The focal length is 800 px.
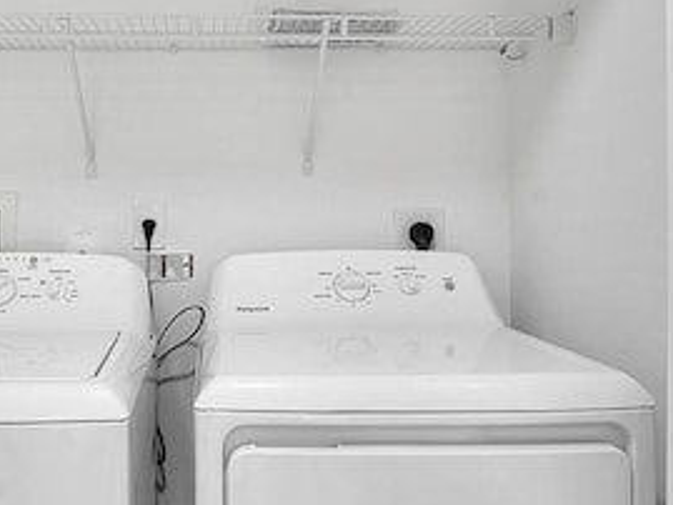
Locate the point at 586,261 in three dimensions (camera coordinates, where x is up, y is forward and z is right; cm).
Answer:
(-1, 183, 52)

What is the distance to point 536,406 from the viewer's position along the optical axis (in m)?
1.33

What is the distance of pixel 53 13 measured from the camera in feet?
6.34

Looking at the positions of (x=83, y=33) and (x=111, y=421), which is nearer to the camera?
(x=111, y=421)

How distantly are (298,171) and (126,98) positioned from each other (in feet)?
1.60

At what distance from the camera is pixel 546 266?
201cm

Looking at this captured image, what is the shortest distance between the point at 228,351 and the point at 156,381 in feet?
1.95

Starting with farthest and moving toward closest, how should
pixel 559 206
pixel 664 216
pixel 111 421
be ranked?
pixel 559 206 > pixel 664 216 > pixel 111 421

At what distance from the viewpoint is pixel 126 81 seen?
6.49ft

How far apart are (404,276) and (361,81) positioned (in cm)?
54

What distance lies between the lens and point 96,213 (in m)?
1.98

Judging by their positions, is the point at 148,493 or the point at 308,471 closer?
the point at 308,471

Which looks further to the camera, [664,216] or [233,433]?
[664,216]

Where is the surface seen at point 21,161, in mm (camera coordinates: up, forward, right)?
(235, 1947, -815)

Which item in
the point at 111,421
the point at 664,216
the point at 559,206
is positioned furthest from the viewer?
the point at 559,206

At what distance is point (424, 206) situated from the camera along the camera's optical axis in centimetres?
214

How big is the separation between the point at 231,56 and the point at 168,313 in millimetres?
689

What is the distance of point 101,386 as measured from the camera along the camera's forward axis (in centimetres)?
120

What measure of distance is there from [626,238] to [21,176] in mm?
1402

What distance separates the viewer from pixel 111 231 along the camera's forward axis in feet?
6.53

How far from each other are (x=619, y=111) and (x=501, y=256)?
1.89 feet

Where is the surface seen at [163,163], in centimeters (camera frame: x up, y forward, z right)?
(23, 201, -45)

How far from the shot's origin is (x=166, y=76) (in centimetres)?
200
